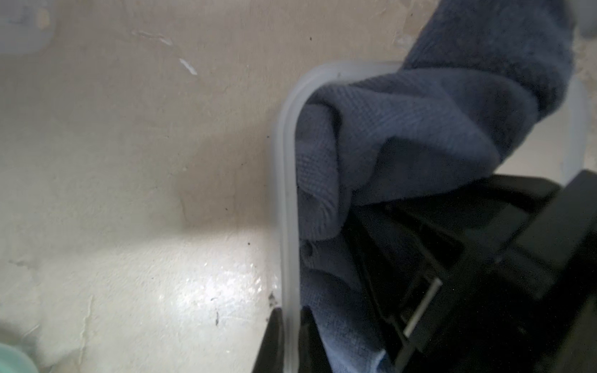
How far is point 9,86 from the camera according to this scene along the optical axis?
0.100 meters

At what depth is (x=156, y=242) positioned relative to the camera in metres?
0.125

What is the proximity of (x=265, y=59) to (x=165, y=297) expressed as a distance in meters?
0.131

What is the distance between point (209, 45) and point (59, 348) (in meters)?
0.162

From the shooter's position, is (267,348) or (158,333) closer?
(267,348)

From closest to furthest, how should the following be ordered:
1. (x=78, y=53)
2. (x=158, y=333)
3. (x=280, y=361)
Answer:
1. (x=280, y=361)
2. (x=78, y=53)
3. (x=158, y=333)

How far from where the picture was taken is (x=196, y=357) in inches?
5.53

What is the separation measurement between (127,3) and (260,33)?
0.061 m

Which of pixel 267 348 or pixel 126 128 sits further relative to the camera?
pixel 126 128

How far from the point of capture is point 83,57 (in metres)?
0.106

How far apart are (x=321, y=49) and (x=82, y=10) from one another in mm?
112

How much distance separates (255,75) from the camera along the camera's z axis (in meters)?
0.125

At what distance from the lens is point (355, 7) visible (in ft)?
0.432

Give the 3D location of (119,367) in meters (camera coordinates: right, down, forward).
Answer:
(-0.097, 0.092, 0.130)

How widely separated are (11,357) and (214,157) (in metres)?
0.132

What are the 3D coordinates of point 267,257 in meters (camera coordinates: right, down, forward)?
(-0.019, 0.039, 0.142)

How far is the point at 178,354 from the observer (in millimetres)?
137

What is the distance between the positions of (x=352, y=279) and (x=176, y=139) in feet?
0.348

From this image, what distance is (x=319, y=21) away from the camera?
128 millimetres

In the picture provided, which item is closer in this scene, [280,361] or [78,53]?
[280,361]

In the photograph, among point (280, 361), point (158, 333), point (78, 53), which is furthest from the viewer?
point (158, 333)

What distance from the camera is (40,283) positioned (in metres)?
0.114

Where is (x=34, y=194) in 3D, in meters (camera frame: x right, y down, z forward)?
(-0.121, 0.003, 0.108)
